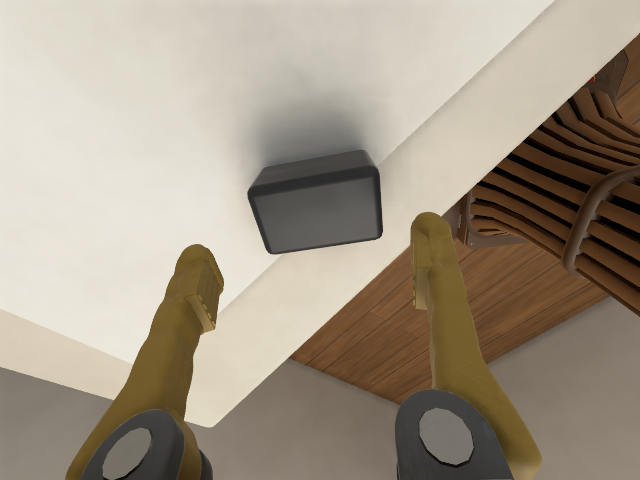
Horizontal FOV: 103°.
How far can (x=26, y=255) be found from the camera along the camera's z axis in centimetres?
23.5

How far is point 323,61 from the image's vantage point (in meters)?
0.156

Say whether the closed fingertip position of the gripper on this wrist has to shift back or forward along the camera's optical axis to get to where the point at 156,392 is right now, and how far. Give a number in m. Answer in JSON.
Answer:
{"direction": "back", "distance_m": 0.067}

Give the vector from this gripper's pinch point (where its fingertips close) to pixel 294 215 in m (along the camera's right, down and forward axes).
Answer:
(-0.011, -0.021, 0.021)

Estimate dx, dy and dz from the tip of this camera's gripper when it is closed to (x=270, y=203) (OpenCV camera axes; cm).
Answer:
(-2.5, -2.8, 1.7)

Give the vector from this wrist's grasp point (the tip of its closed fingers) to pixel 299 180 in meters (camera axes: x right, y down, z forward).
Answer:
(-0.007, -0.040, 0.012)

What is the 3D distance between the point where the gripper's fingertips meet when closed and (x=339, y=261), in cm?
10.9

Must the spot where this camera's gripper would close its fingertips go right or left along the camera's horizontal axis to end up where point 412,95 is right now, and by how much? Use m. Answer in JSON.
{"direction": "right", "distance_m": 0.064}

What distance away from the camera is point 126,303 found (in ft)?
0.876

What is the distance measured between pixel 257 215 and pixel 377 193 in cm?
7.3

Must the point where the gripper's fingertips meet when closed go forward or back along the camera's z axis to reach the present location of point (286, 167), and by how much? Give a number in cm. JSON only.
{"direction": "forward", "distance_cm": 3.8}

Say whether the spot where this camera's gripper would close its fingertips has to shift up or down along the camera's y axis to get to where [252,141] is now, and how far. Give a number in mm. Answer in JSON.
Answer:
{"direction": "up", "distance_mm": 76}

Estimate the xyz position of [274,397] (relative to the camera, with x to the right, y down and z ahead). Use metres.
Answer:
(-0.234, 0.810, 1.319)

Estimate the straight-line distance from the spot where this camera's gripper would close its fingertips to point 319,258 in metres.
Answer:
0.105

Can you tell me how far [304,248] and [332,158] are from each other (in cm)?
6.3

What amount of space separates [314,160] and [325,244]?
0.058 m

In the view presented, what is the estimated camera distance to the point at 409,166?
194 millimetres

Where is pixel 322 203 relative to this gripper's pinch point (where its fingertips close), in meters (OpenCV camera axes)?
(0.006, -0.028, 0.016)

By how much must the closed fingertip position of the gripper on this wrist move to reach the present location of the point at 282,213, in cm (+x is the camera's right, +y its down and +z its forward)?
(-1.8, -2.2, 2.0)

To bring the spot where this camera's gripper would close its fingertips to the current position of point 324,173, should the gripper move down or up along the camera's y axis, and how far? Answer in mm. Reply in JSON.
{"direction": "up", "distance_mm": 44}
